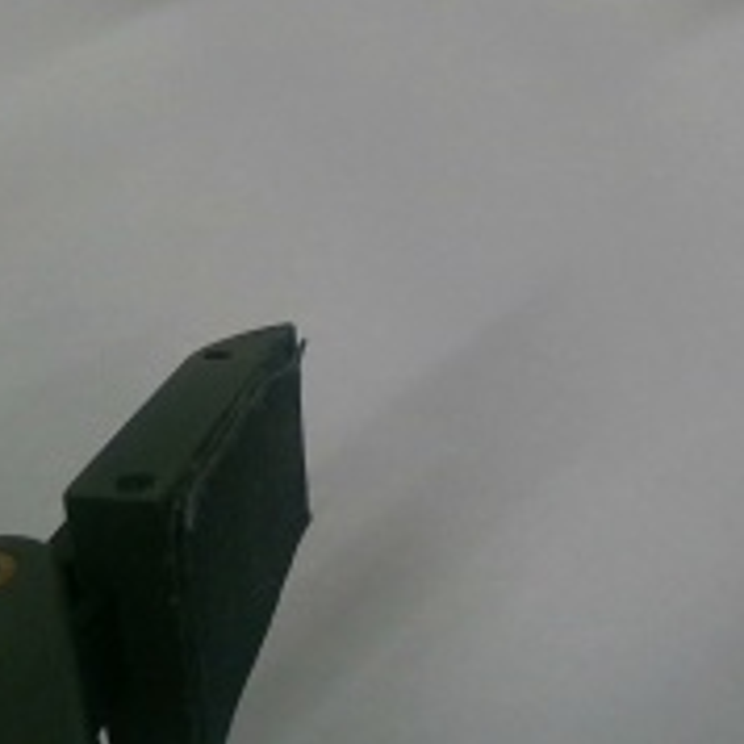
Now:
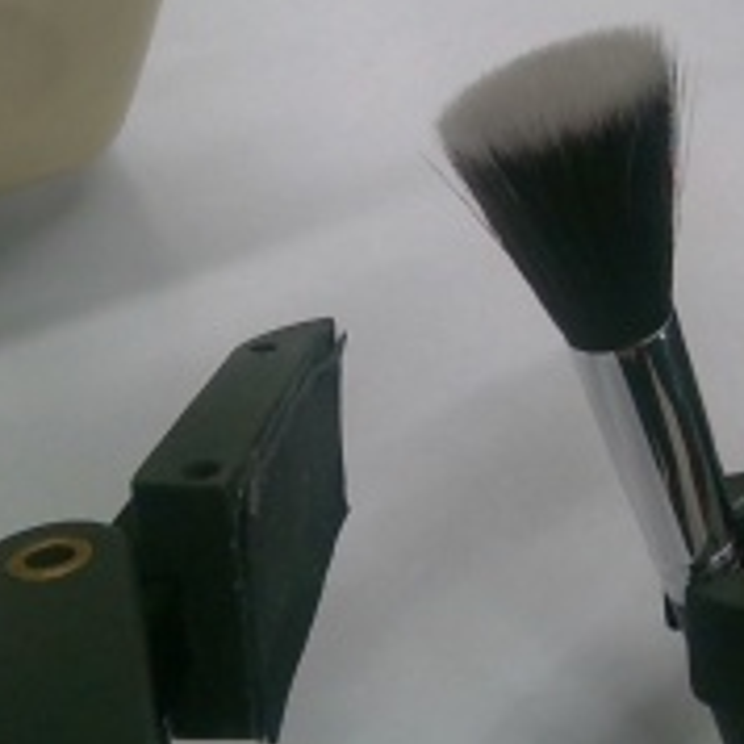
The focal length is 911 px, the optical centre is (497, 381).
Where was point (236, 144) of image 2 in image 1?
out of view
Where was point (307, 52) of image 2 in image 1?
out of view
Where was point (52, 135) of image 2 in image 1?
out of view
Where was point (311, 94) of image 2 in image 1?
out of view
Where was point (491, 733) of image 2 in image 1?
out of view
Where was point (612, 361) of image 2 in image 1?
moved
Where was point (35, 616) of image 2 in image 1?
on the gripper
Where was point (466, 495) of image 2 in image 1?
out of view
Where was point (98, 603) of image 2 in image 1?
on the gripper
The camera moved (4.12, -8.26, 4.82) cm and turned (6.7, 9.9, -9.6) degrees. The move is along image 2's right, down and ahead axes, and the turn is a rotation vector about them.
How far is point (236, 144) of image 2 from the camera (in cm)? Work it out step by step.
In image 1: out of view, so can't triangulate
Estimated depth ≈ 21.7 cm
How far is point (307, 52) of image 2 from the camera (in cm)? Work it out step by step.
In image 1: out of view, so can't triangulate
Estimated depth ≈ 24.3 cm
